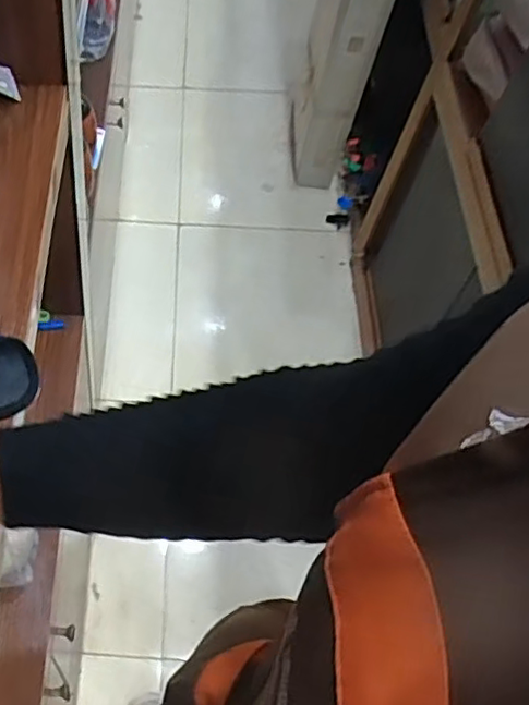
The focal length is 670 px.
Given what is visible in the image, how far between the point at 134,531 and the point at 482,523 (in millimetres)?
243

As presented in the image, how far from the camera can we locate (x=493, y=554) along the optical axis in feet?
0.667

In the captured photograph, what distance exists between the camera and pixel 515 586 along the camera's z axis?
0.644 feet

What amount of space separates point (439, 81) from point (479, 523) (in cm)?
135.9

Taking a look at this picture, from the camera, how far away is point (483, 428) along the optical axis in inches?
8.47

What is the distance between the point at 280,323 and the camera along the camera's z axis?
68.49 inches

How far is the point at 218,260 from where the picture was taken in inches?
71.10

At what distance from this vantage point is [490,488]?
0.209 meters

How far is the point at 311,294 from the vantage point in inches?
70.97

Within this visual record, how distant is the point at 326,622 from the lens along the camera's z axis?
0.759 feet

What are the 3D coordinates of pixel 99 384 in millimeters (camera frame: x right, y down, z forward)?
(-400, 83, 1546)

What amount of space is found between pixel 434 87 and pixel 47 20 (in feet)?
3.171

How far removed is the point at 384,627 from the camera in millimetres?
212

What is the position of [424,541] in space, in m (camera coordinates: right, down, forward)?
(0.046, 0.060, 0.216)

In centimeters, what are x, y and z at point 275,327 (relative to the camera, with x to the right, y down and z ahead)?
(0.5, -4.7, 173.6)
